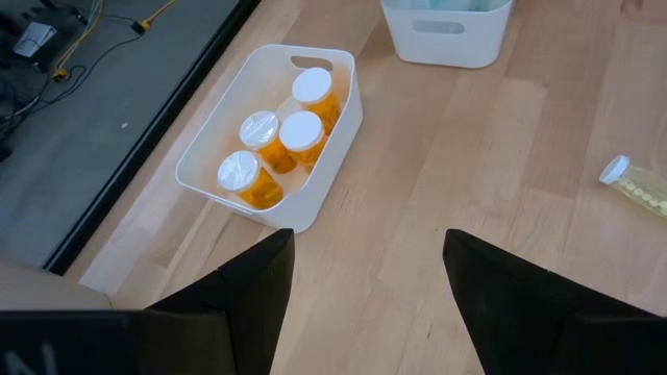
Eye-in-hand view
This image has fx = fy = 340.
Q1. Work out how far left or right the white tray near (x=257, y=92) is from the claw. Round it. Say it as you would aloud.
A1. Eleven centimetres left

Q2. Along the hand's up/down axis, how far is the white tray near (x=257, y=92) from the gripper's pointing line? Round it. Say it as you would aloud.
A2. Three centimetres up

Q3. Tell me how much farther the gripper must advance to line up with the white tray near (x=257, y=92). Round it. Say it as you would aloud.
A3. Thirty-five centimetres

